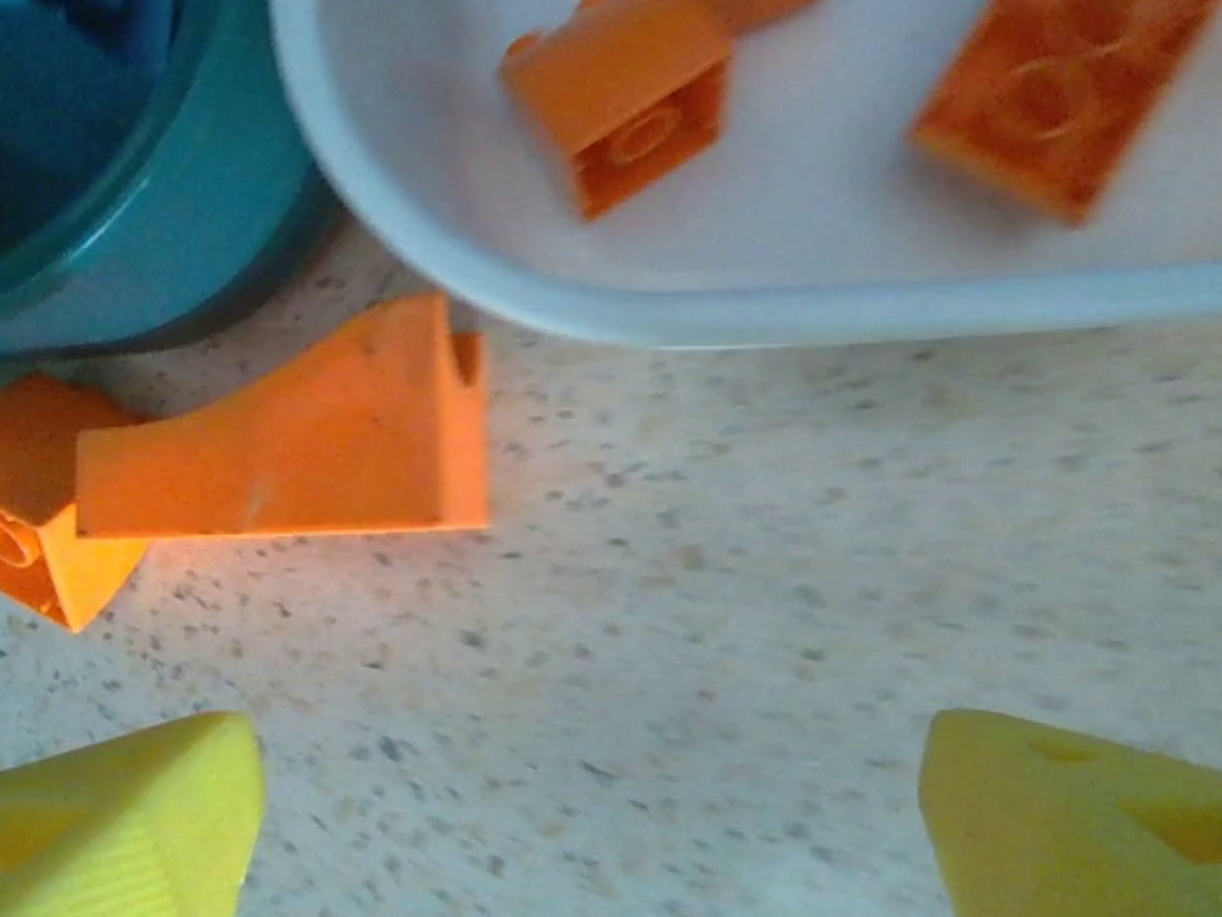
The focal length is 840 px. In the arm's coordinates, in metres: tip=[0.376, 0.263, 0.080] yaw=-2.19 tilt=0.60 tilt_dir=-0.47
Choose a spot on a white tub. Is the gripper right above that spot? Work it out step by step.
White tub: pixel (746, 308)
Going straight down, the gripper lands at: (624, 676)
Error right in the image ≈ 0.018 m
Error up in the image ≈ 0.050 m
Image right, in the arm's axes = (cos(yaw), sin(yaw)) = (cos(-2.19), sin(-2.19)) = (-0.580, -0.814)
Image up, in the arm's axes = (-sin(yaw), cos(yaw)) = (0.814, -0.580)
Move = error right × image right + error up × image up = 0.018 × (-0.580, -0.814) + 0.050 × (0.814, -0.580) = (0.030, -0.044) m
New position = tip + move = (0.376, 0.263) + (0.030, -0.044) = (0.406, 0.219) m
Length of the move = √(0.030² + (-0.044)²) = 0.053 m
Lined up (within 0.02 m)? 0.053 ≥ 0.02, so no
